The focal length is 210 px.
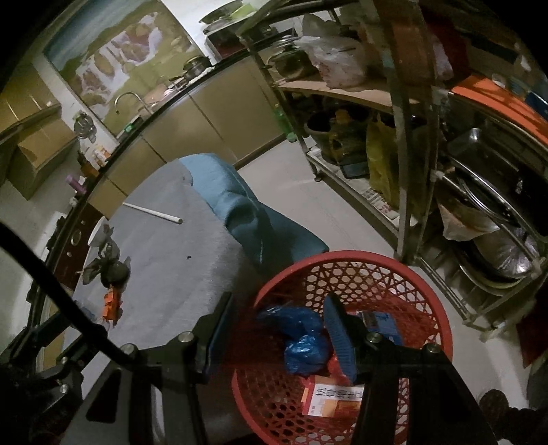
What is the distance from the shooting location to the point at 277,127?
1.416m

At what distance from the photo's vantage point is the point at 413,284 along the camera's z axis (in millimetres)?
180

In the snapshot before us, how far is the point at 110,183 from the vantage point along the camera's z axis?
115.5 cm

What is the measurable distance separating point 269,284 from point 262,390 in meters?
0.137

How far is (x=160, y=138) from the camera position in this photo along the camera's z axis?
1147 millimetres

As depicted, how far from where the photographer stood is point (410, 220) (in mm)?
503

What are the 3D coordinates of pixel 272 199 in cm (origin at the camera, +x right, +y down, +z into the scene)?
(-2.6, -23.9, 120.2)

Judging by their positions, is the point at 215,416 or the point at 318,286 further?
the point at 318,286

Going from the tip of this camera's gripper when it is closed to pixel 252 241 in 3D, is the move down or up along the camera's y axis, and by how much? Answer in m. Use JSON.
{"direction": "up", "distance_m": 0.036}

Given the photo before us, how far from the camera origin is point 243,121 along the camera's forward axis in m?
1.291

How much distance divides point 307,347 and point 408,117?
16.01 inches

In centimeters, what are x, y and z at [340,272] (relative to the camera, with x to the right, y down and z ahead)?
(8.1, 4.1, 25.9)

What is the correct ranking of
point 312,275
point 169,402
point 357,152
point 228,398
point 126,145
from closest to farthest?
point 169,402
point 228,398
point 312,275
point 357,152
point 126,145

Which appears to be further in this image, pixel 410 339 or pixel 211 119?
pixel 211 119

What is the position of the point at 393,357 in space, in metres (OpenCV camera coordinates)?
(0.043, 0.043, 0.061)

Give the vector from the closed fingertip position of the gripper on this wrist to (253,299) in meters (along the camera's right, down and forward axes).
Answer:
(-0.029, 0.034, 0.116)

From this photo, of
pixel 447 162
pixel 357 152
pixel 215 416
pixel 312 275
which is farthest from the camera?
pixel 357 152

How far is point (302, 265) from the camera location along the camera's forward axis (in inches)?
9.66

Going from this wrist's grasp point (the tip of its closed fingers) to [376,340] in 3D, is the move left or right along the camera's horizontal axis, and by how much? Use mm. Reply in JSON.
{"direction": "right", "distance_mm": 39}

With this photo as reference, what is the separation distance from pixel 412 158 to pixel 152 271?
0.527 metres

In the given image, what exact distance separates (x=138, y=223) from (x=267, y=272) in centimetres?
37.2

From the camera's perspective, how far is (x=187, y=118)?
113.7cm

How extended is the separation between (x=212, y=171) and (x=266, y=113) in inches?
47.96

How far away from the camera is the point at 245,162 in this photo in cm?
152.1

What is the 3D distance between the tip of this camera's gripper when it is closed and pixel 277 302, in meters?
0.133

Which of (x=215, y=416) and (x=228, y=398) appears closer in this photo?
(x=215, y=416)

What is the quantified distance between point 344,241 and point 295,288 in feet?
2.173
